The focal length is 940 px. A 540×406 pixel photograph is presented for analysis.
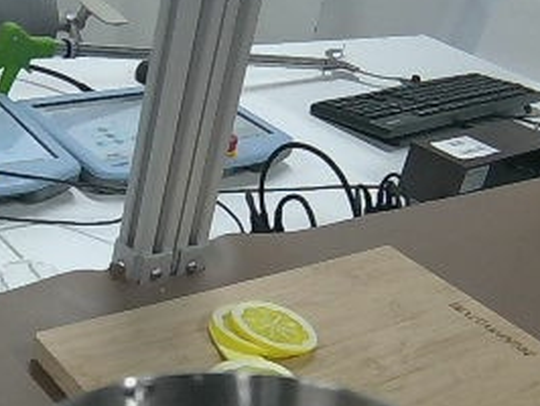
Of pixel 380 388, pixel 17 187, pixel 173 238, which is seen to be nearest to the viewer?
pixel 380 388

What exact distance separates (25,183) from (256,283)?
14.22 inches

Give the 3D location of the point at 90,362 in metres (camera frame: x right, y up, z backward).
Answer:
(-0.105, -0.094, -0.543)

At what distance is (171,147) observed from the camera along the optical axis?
2.051 feet

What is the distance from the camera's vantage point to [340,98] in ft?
4.656

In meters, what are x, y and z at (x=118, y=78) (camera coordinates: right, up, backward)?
(-0.215, 0.178, -1.336)

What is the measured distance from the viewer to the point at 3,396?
52.2cm

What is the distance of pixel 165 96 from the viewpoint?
60.6 centimetres

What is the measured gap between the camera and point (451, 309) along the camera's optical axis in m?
0.703

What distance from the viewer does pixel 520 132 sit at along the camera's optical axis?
4.231ft

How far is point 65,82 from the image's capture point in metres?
1.262

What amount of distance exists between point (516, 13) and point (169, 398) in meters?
2.670

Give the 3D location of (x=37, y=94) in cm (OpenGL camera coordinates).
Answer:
(-29.8, 14.1, -119.5)

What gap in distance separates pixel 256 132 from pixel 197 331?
0.614 m

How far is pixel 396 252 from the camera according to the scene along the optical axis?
0.768 m

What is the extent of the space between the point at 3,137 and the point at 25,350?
1.666 feet

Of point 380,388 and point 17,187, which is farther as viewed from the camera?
point 17,187

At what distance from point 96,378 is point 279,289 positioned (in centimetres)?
18.0

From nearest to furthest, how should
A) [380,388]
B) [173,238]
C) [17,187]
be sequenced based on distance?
[380,388]
[173,238]
[17,187]

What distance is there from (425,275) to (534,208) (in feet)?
0.859

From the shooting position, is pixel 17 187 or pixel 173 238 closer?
pixel 173 238

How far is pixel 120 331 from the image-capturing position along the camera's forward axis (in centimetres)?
57.8
